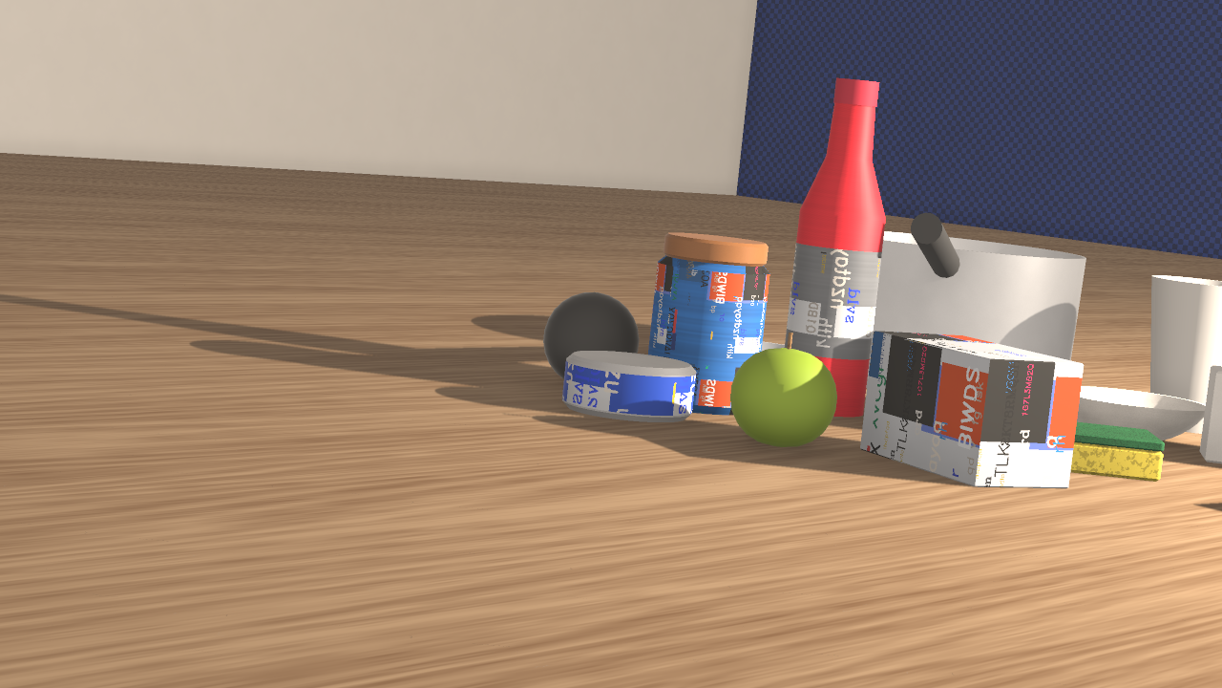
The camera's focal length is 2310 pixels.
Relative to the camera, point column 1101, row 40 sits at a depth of five hundred four centimetres.
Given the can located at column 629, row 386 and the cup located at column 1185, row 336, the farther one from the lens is the cup.
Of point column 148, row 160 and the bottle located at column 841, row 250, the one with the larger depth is point column 148, row 160.
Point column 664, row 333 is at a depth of one hundred fifty-four centimetres.
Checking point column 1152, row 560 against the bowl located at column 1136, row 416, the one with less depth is point column 1152, row 560.
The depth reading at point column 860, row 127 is one hundred fifty-nine centimetres.
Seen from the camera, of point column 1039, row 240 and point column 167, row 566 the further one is point column 1039, row 240.
